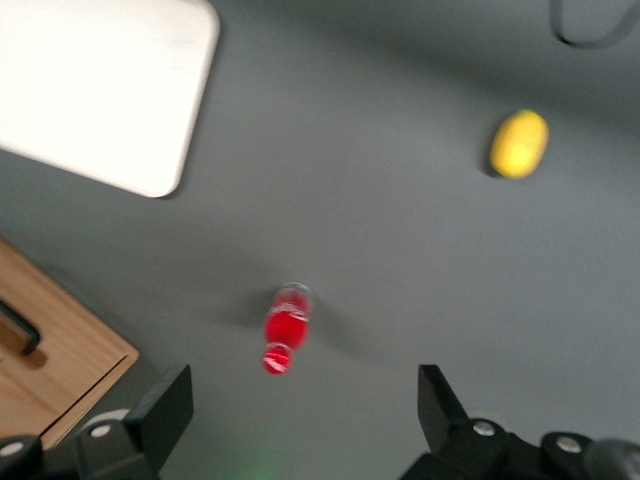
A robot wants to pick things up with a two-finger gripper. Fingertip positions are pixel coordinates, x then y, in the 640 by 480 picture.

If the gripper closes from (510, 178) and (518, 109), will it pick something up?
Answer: Yes

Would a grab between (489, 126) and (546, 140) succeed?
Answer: Yes

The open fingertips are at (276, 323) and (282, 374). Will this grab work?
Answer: Yes

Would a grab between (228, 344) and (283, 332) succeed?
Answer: No

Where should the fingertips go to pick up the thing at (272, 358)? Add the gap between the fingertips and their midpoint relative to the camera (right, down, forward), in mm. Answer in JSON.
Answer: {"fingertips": [[257, 344], [300, 353]], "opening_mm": 50, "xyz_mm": [-51, 123, 434]}

